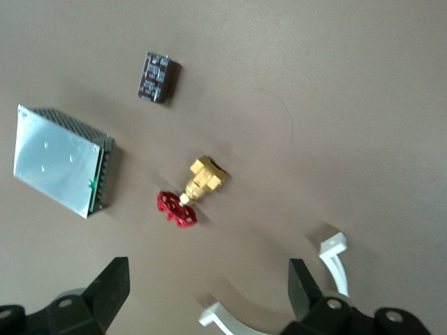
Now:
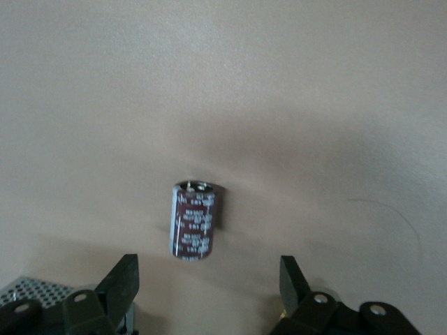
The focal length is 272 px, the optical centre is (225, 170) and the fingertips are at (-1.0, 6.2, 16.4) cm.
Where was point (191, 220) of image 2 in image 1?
[150, 70]
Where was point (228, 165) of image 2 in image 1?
[187, 48]
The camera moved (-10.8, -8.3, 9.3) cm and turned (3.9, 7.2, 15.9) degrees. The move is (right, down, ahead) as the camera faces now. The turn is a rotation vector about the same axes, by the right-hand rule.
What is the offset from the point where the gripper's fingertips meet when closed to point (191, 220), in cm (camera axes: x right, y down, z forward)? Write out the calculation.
Same point in image 1: (150, 70)
Lens distortion: small
Corrected for the turn = (150, 70) rotated by (-3.9, -7.2, -15.9) degrees = (91, 116)
Disparity in y = 116 - 220 = -104 px
Pixels from centre = 116 - 170 = -54 px
Depth = (focal length * move down - pixels from centre * move ahead) / disparity = (272 * (-8.3) - (-54) * 9.3) / (-104) = (-2257.6 - (-502.2)) / (-104) = -1755.4 / (-104) = 16.9 cm
Right of the camera = (x - centre x) * depth / focal length = (191 - 225) * 16.9 / 272 = -2.1 cm
Down from the camera = (y - centre y) * depth / focal length = (220 - 170) * 16.9 / 272 = 3.1 cm
Offset = (right, down, depth) - fingertips = (-2.1, 3.1, 16.9) - (-1.0, 6.2, 16.4) = (-1.1, -3.1, 0.5) cm
Between the fingers? no
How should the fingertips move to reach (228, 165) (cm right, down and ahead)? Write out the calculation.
Same point in image 1: (187, 48)
Lens distortion: small
Corrected for the turn = (187, 48) rotated by (-3.9, -7.2, -15.9) degrees = (123, 86)
Disparity in x = 123 - 228 = -105 px
Pixels from centre = 123 - 225 = -102 px
Depth = (focal length * move right - pixels from centre * move ahead) / disparity = (272 * (-10.8) - (-102) * 9.3) / (-105) = (-2937.6 - (-948.6)) / (-105) = -1989 / (-105) = 18.9 cm
Right of the camera = (x - centre x) * depth / focal length = (228 - 225) * 18.9 / 272 = 0.2 cm
Down from the camera = (y - centre y) * depth / focal length = (165 - 170) * 18.9 / 272 = -0.3 cm
Offset = (right, down, depth) - fingertips = (0.2, -0.3, 18.9) - (-1.0, 6.2, 16.4) = (1.2, -6.5, 2.5) cm
Between the fingers? no
